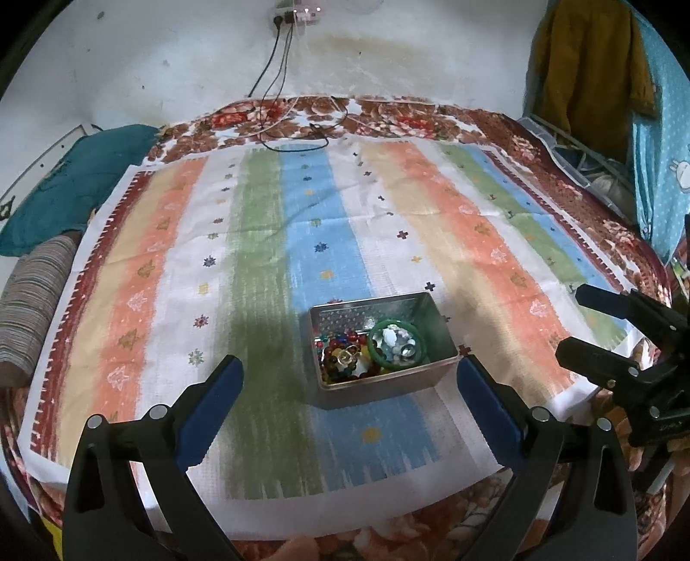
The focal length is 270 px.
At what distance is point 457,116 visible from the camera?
899mm

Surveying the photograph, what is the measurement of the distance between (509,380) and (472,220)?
1.140ft

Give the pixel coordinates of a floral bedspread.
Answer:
(582,194)

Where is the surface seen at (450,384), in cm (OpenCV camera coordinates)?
(11.8, 11.7, 28.1)

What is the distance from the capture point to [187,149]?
659 mm

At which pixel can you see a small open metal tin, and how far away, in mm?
(436, 371), 249 mm

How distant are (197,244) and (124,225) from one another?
0.868 feet

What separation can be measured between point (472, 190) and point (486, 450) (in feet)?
1.949

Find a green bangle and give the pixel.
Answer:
(377, 348)

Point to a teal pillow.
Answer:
(73, 186)

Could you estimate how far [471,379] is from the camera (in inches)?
3.73

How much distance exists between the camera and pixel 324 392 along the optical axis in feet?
0.727

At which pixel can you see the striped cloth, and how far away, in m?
(388, 216), 0.483 m

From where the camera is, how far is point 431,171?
0.639 metres

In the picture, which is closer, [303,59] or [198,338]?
[198,338]

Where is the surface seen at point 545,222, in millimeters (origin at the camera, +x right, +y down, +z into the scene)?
(529, -170, 561)

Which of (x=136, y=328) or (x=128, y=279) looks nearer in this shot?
(x=136, y=328)

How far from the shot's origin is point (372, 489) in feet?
0.645

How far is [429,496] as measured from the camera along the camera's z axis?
189 mm

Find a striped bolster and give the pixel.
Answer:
(30,302)

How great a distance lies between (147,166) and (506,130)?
1.432m

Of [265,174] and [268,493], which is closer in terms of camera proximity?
[268,493]

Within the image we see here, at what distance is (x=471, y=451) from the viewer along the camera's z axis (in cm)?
21.9
